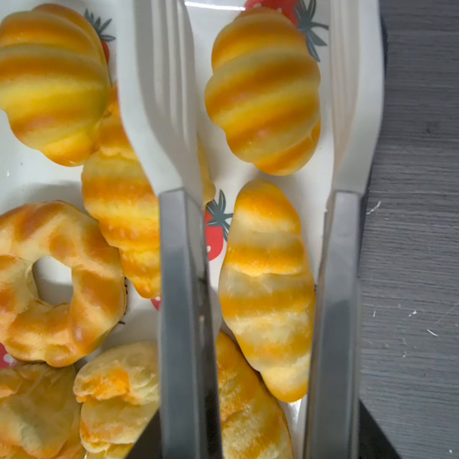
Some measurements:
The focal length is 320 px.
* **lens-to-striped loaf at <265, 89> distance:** 16.3 cm
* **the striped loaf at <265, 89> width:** 6.3 cm
